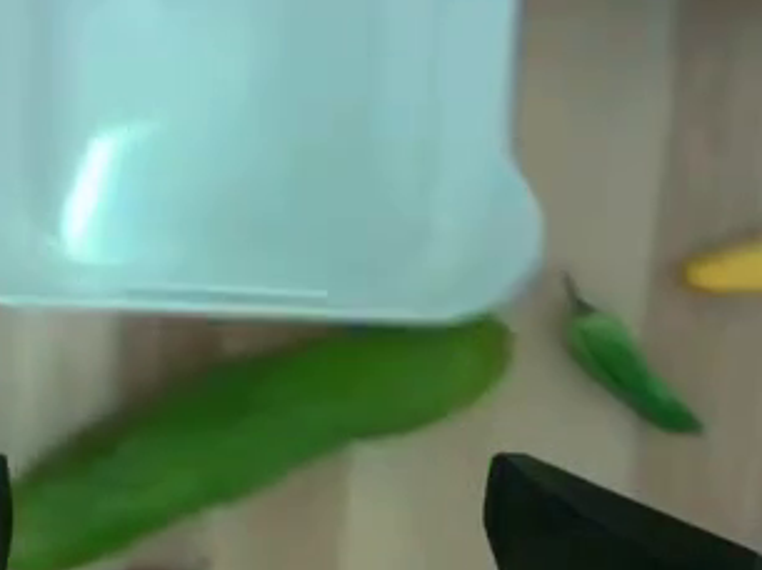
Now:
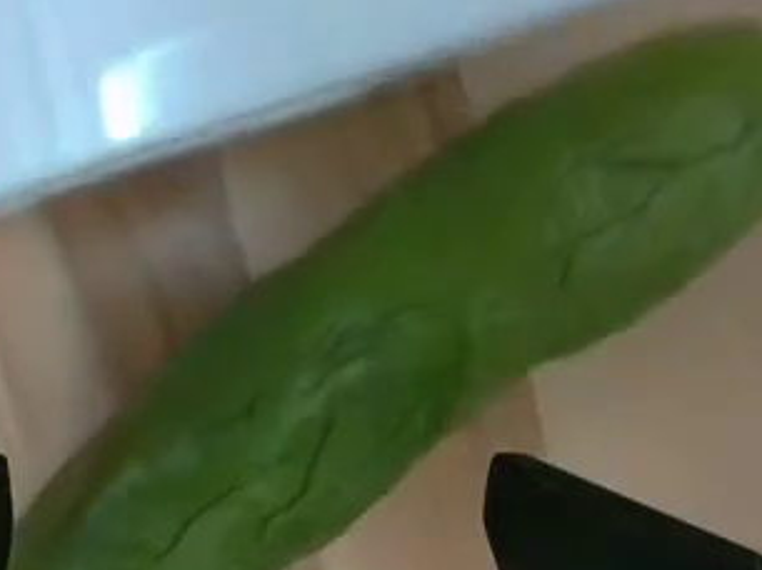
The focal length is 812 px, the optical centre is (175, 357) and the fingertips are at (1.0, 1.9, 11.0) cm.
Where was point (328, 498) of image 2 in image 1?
[239, 480]
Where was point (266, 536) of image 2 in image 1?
[205, 491]
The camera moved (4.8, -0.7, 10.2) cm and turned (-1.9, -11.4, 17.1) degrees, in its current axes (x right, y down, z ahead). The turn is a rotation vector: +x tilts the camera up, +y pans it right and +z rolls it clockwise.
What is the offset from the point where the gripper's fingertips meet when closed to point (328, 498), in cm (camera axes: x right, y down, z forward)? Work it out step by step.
In image 1: (239, 480)
Lens distortion: small
Without the rotation = (239, 480) rotated by (1.9, 11.4, -17.1) degrees = (435, 408)
Shift in x = 435 − 328 = 107 px
Pixels from centre = 435 − 175 = 260 px
Depth = (focal length × move right − pixels from centre × move ahead) ÷ shift = (812 × 4.8 − 260 × 10.2) ÷ 107 = (3897.6 − 2652) ÷ 107 = 1245.6 ÷ 107 = 11.6 cm
Right of the camera = (x − centre x) × depth ÷ focal length = (328 − 175) × 11.6 ÷ 812 = 2.2 cm
Down from the camera = (y − centre y) × depth ÷ focal length = (498 − 357) × 11.6 ÷ 812 = 2.0 cm
From the fingertips = (right, down, depth) − fingertips = (2.2, 2.0, 11.6) − (1.0, 1.9, 11.0) = (1.2, 0.1, 0.6) cm
Between the fingers? maybe
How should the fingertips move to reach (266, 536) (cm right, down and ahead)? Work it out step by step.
In image 1: (205, 491)
Lens distortion: small
Without the rotation = (205, 491) rotated by (1.9, 11.4, -17.1) degrees = (403, 428)
Shift in x = 403 − 266 = 137 px
Pixels from centre = 403 − 175 = 228 px
Depth = (focal length × move right − pixels from centre × move ahead) ÷ shift = (812 × 4.8 − 228 × 10.2) ÷ 137 = (3897.6 − 2325.6) ÷ 137 = 1572 ÷ 137 = 11.5 cm
Right of the camera = (x − centre x) × depth ÷ focal length = (266 − 175) × 11.5 ÷ 812 = 1.3 cm
Down from the camera = (y − centre y) × depth ÷ focal length = (536 − 357) × 11.5 ÷ 812 = 2.5 cm
From the fingertips = (right, down, depth) − fingertips = (1.3, 2.5, 11.5) − (1.0, 1.9, 11.0) = (0.3, 0.6, 0.5) cm
Between the fingers? yes
